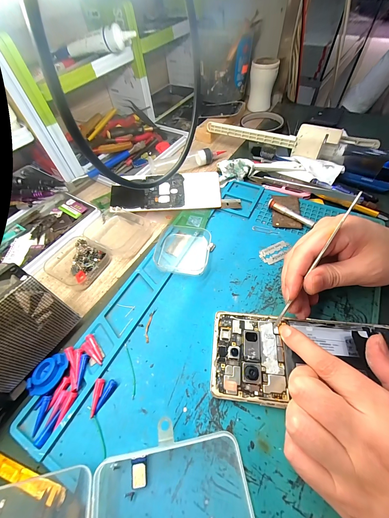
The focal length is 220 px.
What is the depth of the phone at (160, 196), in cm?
32.4
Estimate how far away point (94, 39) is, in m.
0.32
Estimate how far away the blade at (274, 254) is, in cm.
26.2
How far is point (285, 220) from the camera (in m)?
0.29
